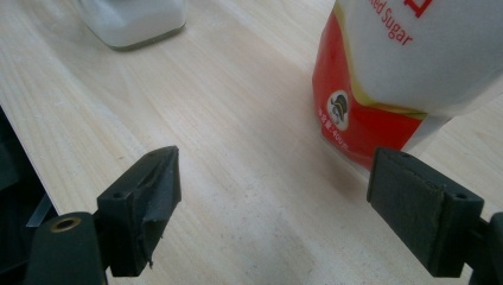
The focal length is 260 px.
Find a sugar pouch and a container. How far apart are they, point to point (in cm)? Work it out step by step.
Sugar pouch: at (409, 76), depth ≈ 10.0 cm
Container: at (133, 23), depth ≈ 19.0 cm
Offset across the image ≈ 16.2 cm
Depth offset = 19.0 - 10.0 = 9.0 cm
Straight-line distance = √(offset across the image² + depth offset²) = √(16.2² + 9.0²) = 18.5 cm
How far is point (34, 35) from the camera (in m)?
0.202
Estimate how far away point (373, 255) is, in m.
0.139
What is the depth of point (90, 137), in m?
0.158
